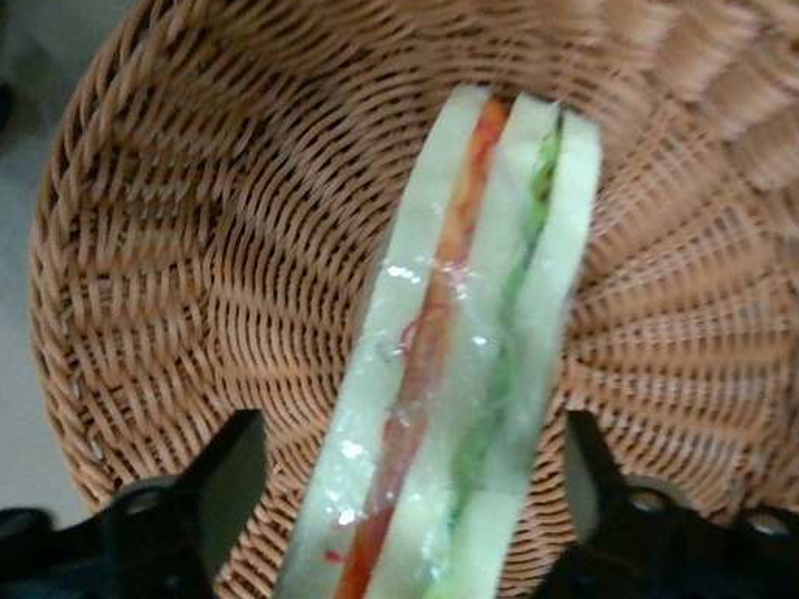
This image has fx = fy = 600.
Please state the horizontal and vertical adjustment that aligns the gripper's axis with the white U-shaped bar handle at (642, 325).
I don't see the white U-shaped bar handle anywhere in the frame.
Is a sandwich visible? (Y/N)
Y
